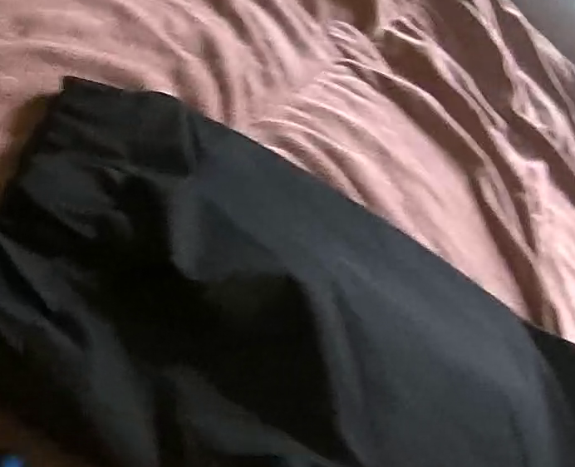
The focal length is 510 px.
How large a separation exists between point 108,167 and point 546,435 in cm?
23.0

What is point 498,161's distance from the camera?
37.4cm

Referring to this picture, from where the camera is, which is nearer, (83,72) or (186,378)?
(186,378)

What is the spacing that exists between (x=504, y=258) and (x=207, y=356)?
25.0 cm

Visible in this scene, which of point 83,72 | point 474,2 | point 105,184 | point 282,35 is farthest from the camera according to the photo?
point 474,2

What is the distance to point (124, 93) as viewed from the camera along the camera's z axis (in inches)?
6.74

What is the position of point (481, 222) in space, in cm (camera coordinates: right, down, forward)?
(12.9, -1.2, 32.3)

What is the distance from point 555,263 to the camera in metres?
0.389

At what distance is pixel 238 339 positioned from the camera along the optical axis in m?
0.131

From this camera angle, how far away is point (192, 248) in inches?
5.29

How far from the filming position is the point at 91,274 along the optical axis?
122 millimetres

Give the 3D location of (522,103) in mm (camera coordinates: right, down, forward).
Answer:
(257, -144, 498)

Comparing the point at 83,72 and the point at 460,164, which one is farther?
the point at 460,164

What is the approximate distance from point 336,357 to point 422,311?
0.210 feet

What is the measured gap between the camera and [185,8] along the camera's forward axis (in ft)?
0.828

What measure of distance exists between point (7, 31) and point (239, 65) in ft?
0.377

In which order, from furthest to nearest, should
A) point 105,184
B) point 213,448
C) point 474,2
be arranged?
point 474,2, point 105,184, point 213,448

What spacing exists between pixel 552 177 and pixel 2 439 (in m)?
0.536

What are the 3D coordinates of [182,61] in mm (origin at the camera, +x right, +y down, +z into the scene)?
(-44, -81, 225)

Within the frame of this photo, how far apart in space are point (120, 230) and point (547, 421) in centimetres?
22.4

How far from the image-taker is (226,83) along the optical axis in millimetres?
235

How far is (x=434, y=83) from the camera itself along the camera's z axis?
1.262 ft

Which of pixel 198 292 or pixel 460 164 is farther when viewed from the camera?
pixel 460 164
